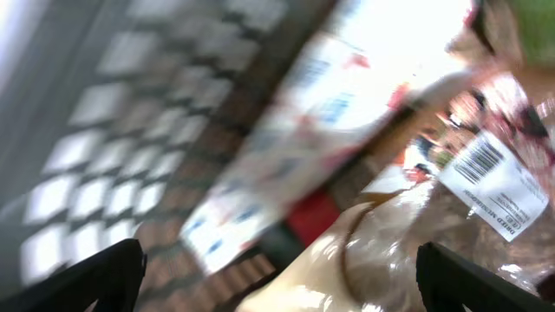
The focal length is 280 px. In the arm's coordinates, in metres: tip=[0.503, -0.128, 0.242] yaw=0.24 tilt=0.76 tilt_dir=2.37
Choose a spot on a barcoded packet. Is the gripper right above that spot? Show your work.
Barcoded packet: at (494, 187)
Spot straight below the gripper: (346, 231)
Error right in the picture ~ 0.084 m
Error up in the picture ~ 0.028 m
Picture right, in the arm's axes = (cos(yaw), sin(yaw)) = (cos(0.24), sin(0.24)) = (0.971, 0.238)
Picture up, in the arm's axes = (-sin(yaw), cos(yaw)) = (-0.238, 0.971)
Move = error right * picture right + error up * picture up = 0.084 * (0.971, 0.238) + 0.028 * (-0.238, 0.971) = (0.075, 0.047) m
New position = tip + move = (0.503, -0.128) + (0.075, 0.047) = (0.578, -0.081) m
Length of the move = sqrt(0.075**2 + 0.047**2) = 0.089 m
Lined up (within 0.02 m)? 0.089 >= 0.02, so no
